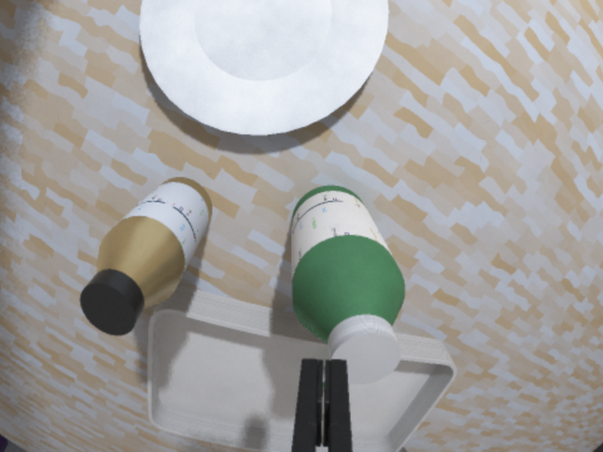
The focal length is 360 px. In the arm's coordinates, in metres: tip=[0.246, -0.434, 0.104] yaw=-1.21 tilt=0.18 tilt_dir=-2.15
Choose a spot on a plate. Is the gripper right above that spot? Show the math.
Plate: at (261, 58)
Going straight down, the gripper lands at: (315, 307)
Gap right in the image ≈ -0.031 m
Gap up in the image ≈ 0.117 m
Image right, in the arm's axes = (cos(yaw), sin(yaw)) = (cos(-1.21), sin(-1.21)) = (0.353, -0.936)
Image up, in the arm's axes = (-sin(yaw), cos(yaw)) = (0.936, 0.353)
Move = gap right × image right + gap up × image up = -0.031 × (0.353, -0.936) + 0.117 × (0.936, 0.353) = (0.099, 0.070) m
Goal = tip + move = (0.246, -0.434) + (0.099, 0.070) = (0.345, -0.364) m
Distance to move = √(0.099² + 0.070²) = 0.121 m
Lined up (within 0.02 m)? 0.121 ≥ 0.02, so no
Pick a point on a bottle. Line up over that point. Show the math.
Bottle: at (346, 281)
Going straight down, the gripper lands at: (315, 307)
Gap right in the image ≈ 0.015 m
Gap up in the image ≈ 0.014 m
Image right, in the arm's axes = (cos(yaw), sin(yaw)) = (cos(-1.21), sin(-1.21)) = (0.353, -0.936)
Image up, in the arm's axes = (-sin(yaw), cos(yaw)) = (0.936, 0.353)
Move = gap right × image right + gap up × image up = 0.015 × (0.353, -0.936) + 0.014 × (0.936, 0.353) = (0.018, -0.009) m
Goal = tip + move = (0.246, -0.434) + (0.018, -0.009) = (0.264, -0.443) m
Distance to move = √(0.018² + (-0.009)²) = 0.02012 m
Lined up before the move (within 0.02 m)? 0.02012 ≥ 0.02, so no
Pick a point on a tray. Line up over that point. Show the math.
Tray: at (264, 374)
Going straight down, the gripper lands at: (315, 307)
Gap right in the image ≈ -0.043 m
Gap up in the image ≈ -0.172 m
Image right, in the arm's axes = (cos(yaw), sin(yaw)) = (cos(-1.21), sin(-1.21)) = (0.353, -0.936)
Image up, in the arm's axes = (-sin(yaw), cos(yaw)) = (0.936, 0.353)
Move = gap right × image right + gap up × image up = -0.043 × (0.353, -0.936) + (-0.172) × (0.936, 0.353) = (-0.176, -0.020) m
Goal = tip + move = (0.246, -0.434) + (-0.176, -0.020) = (0.070, -0.454) m
Distance to move = √((-0.176)² + (-0.020)²) = 0.177 m
Lined up before the move (within 0.02 m)? 0.177 ≥ 0.02, so no
